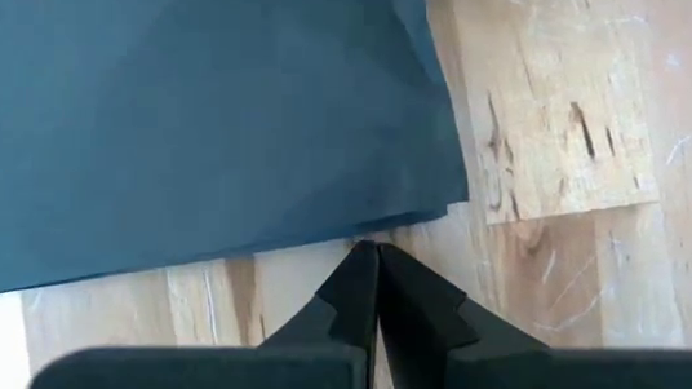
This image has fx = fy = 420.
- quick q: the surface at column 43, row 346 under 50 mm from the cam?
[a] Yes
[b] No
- [b] No
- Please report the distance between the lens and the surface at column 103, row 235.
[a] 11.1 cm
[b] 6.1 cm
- [a] 11.1 cm
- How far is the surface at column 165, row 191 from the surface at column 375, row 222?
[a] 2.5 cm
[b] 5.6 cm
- [b] 5.6 cm
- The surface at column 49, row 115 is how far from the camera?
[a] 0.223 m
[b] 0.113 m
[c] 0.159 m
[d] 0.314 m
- [b] 0.113 m
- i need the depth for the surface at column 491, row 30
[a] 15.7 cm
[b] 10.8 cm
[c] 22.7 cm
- [b] 10.8 cm
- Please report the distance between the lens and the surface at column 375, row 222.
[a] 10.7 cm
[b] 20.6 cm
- [a] 10.7 cm
